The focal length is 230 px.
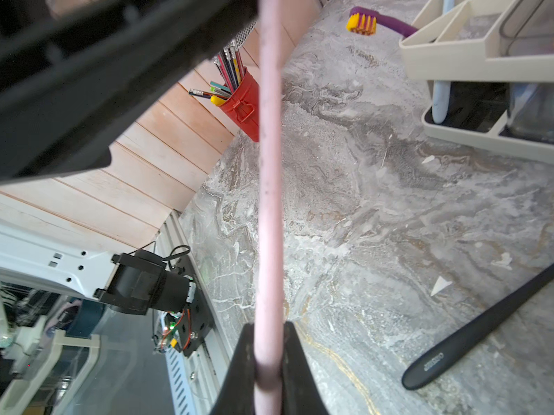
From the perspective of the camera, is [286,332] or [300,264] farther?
[300,264]

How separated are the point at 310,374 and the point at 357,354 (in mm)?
200

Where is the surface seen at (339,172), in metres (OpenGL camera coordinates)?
(0.092, 0.050, -0.349)

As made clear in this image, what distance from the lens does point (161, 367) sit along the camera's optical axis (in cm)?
40.7

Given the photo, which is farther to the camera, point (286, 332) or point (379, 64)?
point (379, 64)

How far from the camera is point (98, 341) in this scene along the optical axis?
1.973 ft

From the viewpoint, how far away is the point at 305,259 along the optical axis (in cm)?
31.8

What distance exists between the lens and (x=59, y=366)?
0.553m

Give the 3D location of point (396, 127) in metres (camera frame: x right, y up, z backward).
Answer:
(0.162, 0.102, -0.319)

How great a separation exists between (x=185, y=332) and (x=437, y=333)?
14.22 inches

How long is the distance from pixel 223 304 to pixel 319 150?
0.289 m

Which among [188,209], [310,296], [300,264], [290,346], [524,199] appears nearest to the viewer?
[290,346]

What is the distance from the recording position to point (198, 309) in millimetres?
397

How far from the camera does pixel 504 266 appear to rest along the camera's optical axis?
0.195 meters

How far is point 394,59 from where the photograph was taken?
1.242ft

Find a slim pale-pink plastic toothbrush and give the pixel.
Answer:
[269,179]

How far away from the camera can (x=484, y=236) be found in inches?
8.32

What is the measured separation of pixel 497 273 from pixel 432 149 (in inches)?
5.41
